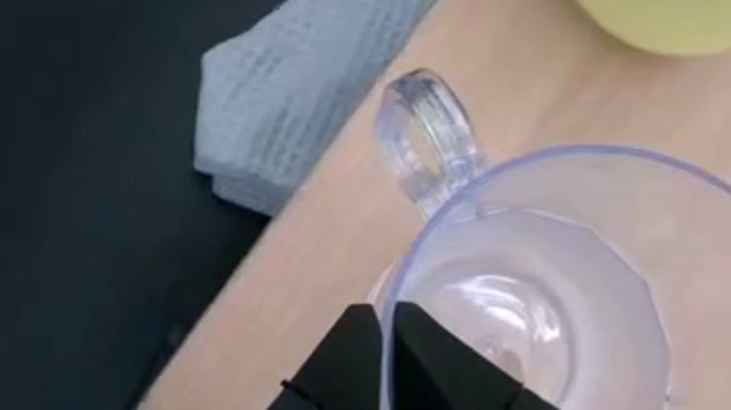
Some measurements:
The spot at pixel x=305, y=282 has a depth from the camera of 188 mm.
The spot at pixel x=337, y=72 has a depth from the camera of 313 mm.
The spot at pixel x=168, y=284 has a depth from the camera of 310 mm.
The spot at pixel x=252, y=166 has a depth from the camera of 299 mm.
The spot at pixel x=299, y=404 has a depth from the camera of 69 mm.
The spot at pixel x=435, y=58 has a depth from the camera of 205 mm.
